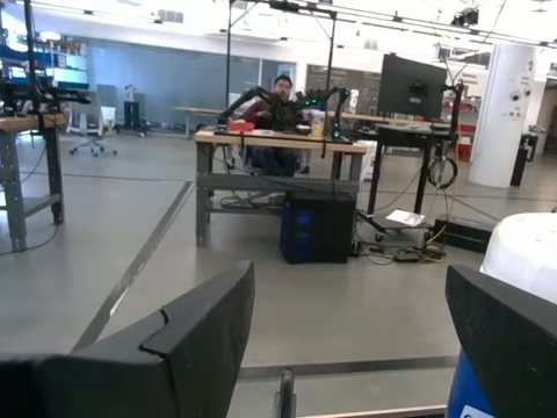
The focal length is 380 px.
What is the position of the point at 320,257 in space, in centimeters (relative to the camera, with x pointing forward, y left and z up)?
(255.6, -29.4, -33.0)

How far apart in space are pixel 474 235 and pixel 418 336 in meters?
1.243

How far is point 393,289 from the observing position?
219.5cm

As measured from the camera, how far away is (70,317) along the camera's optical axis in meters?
1.986

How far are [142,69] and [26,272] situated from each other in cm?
373.7

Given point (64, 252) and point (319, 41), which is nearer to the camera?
point (64, 252)

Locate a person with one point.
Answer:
(281, 95)

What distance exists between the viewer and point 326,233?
8.167ft

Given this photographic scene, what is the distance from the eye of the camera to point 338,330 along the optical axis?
1.835 m

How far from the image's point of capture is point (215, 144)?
237.8cm

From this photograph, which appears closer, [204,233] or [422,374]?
[422,374]

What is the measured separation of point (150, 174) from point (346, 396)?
3.569m

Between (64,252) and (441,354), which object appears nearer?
(441,354)

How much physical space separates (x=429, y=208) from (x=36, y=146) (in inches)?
143.44

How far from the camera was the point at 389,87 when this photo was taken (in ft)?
6.628

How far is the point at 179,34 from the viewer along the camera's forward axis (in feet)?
16.859

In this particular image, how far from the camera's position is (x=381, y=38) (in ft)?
14.655

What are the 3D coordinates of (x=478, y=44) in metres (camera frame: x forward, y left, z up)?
(4.323, -2.429, 1.999)
